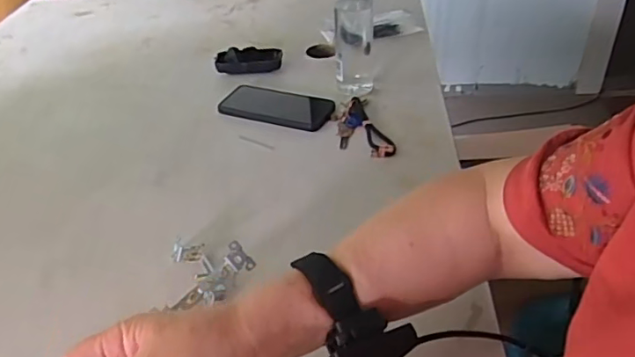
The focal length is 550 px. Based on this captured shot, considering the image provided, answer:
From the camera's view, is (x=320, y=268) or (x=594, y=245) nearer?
(x=594, y=245)

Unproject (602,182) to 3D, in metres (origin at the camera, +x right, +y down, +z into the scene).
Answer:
(0.173, 0.002, 0.333)

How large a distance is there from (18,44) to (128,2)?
0.912 feet

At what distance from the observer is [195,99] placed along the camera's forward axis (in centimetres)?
88.0

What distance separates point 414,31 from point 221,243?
25.43 inches

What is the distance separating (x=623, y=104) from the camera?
8.130 feet

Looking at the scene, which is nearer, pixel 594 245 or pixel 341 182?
pixel 594 245

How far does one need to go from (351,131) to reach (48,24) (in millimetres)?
823

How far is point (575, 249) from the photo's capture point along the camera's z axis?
363mm

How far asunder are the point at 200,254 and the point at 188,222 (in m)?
0.055

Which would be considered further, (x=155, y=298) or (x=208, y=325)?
(x=155, y=298)

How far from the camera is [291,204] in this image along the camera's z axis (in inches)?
26.52

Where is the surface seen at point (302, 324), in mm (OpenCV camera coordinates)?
(-10, 103, 389)

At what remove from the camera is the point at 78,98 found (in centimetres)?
92.0

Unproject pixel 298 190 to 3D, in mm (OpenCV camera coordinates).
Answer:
(-24, 15, 688)

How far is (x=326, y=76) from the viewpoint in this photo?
0.934 m

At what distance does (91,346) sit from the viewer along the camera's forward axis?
37.8 centimetres

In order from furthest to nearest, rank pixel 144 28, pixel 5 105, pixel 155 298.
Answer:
pixel 144 28
pixel 5 105
pixel 155 298

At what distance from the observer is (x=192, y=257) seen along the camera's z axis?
1.907 ft

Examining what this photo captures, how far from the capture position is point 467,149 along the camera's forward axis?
1370 millimetres

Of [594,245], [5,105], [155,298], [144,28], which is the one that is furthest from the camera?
[144,28]

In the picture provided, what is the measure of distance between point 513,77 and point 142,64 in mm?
1989

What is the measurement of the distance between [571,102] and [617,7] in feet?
1.423
